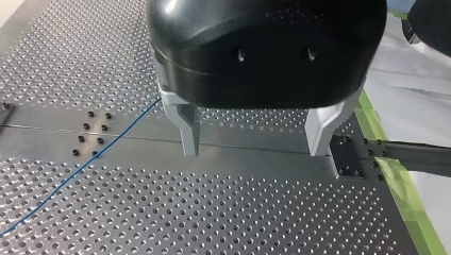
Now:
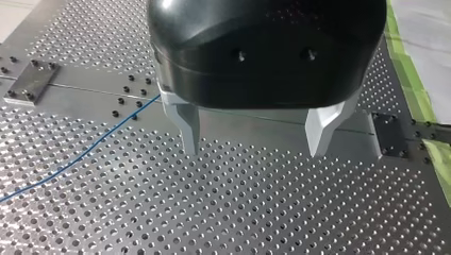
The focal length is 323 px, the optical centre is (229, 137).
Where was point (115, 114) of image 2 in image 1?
[75, 153]
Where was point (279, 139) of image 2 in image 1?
[242, 167]
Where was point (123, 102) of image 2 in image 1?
[84, 140]
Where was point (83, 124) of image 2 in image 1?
[42, 166]
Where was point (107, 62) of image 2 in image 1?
[66, 99]
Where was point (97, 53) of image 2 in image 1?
[54, 90]
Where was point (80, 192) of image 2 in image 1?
[41, 239]
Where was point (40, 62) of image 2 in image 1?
out of view
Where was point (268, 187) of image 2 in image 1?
[234, 216]
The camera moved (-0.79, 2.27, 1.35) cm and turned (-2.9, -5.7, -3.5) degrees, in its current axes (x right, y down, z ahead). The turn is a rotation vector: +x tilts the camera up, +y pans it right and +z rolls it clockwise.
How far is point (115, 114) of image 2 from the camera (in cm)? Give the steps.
In image 1: (75, 153)
Lens distortion: small
Corrected for the turn = (75, 153) rotated by (2.9, 5.7, 3.5) degrees = (113, 128)
Parallax in y = 128 - 114 = 14 px
Pixels from centre = 128 - 137 = -9 px
Depth = (focal length * move down - pixels from centre * move ahead) / parallax = (323 * 2.27 - (-9) * 1.35) / 14 = (733.21 - (-12.15)) / 14 = 745.36 / 14 = 53.2 cm
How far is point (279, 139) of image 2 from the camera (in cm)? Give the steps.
In image 1: (242, 167)
Lens distortion: small
Corrected for the turn = (242, 167) rotated by (2.9, 5.7, 3.5) degrees = (273, 152)
Parallax in y = 152 - 139 = 13 px
Pixels from centre = 152 - 137 = 15 px
Depth = (focal length * move down - pixels from centre * move ahead) / parallax = (323 * 2.27 - 15 * 1.35) / 13 = (733.21 - 20.25) / 13 = 712.96 / 13 = 54.8 cm
